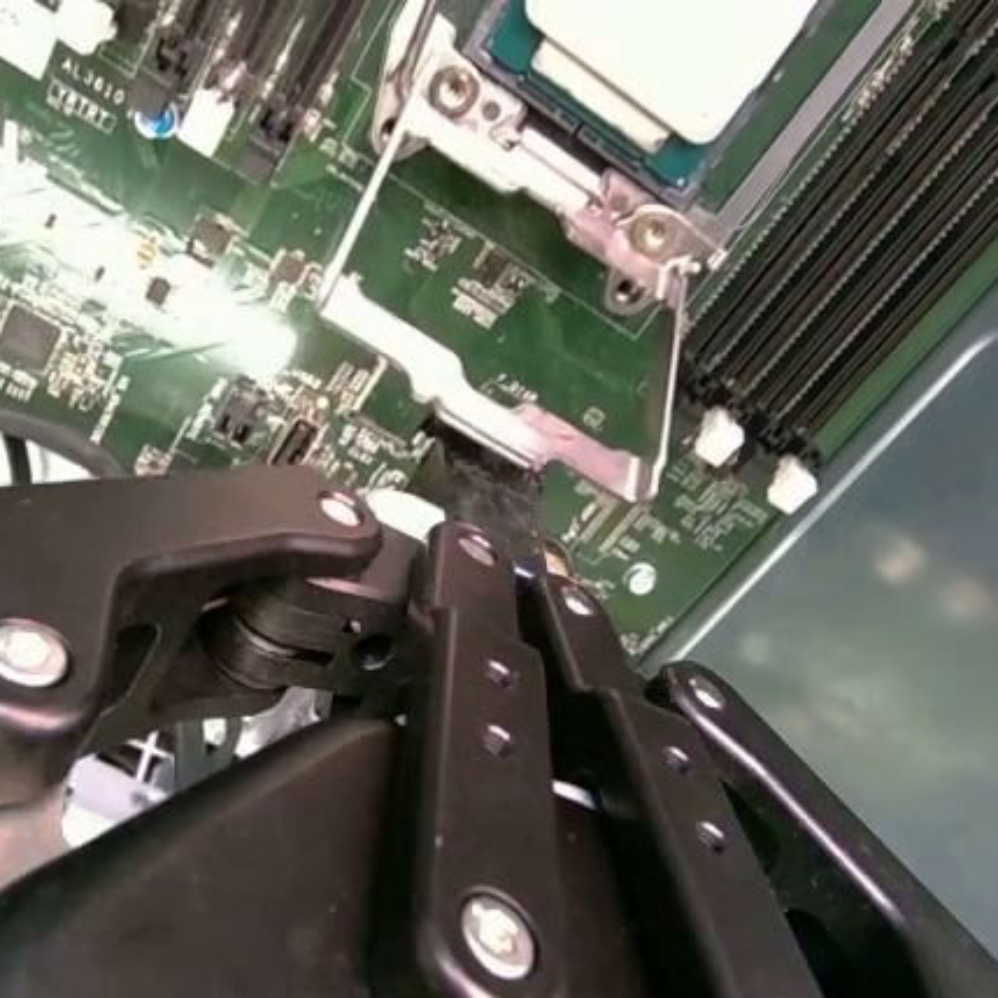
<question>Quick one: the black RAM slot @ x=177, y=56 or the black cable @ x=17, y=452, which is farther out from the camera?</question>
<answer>the black cable</answer>
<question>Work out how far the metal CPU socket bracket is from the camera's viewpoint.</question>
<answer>approx. 19.7 cm</answer>
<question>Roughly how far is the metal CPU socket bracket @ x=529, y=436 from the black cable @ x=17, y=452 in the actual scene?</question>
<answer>approx. 11.5 cm</answer>
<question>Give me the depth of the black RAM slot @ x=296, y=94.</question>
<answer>approx. 16.6 cm</answer>
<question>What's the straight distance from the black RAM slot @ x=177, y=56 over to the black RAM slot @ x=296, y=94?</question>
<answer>approx. 2.3 cm</answer>
